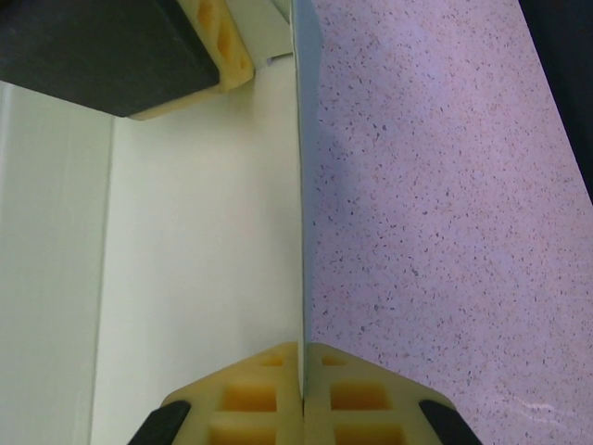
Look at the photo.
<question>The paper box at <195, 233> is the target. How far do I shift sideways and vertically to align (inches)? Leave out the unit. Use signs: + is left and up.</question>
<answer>[1.6, 0.4]</answer>
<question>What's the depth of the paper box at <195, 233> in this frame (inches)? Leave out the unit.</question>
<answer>5.4</answer>
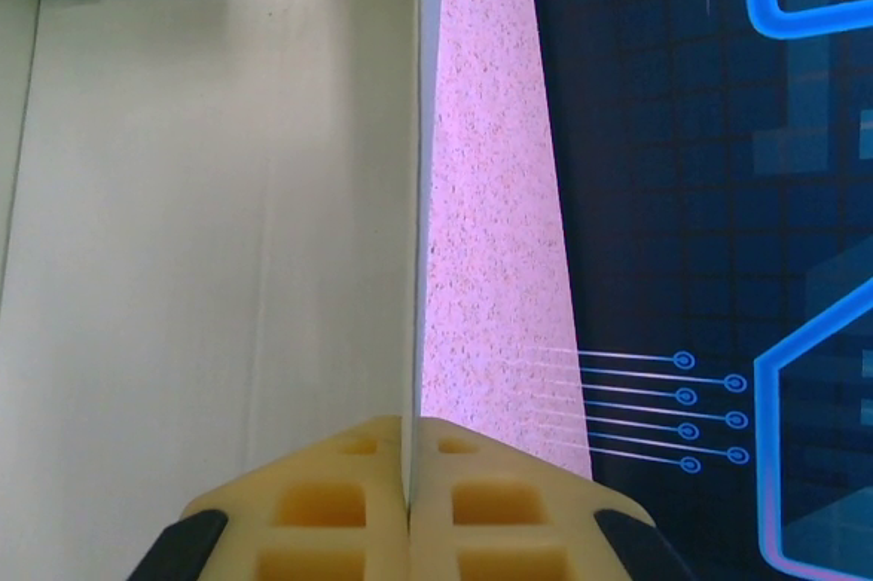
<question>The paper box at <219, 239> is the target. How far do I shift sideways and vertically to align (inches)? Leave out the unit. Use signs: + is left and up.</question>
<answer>[1.8, 0.3]</answer>
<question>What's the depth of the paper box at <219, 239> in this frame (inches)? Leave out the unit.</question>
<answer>5.6</answer>
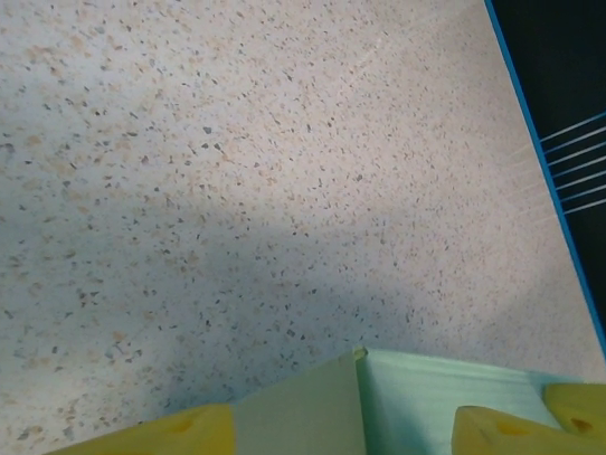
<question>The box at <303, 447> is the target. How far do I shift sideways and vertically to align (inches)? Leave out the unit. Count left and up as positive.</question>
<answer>[0.4, -0.5]</answer>
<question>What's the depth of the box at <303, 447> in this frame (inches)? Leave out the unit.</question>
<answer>4.1</answer>
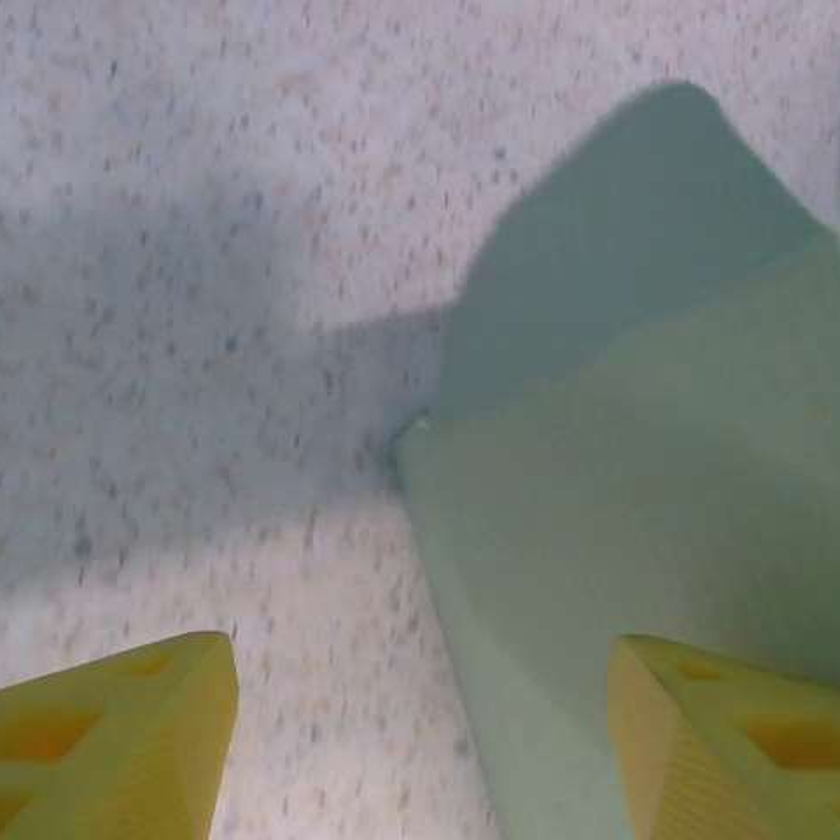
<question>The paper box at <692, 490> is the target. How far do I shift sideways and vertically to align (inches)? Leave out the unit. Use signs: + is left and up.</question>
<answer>[-1.4, 0.9]</answer>
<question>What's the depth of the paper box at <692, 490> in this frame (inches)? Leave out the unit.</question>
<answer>3.6</answer>
